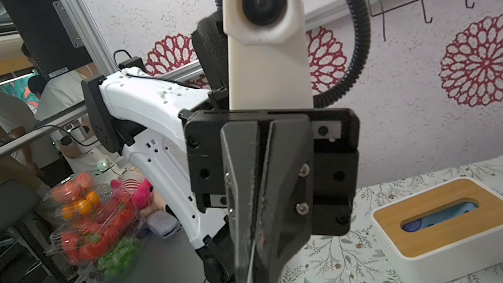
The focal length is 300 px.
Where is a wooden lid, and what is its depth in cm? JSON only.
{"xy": [494, 212], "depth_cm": 43.0}
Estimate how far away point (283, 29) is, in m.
0.143
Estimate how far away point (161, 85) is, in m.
0.369
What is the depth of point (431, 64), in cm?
62.7
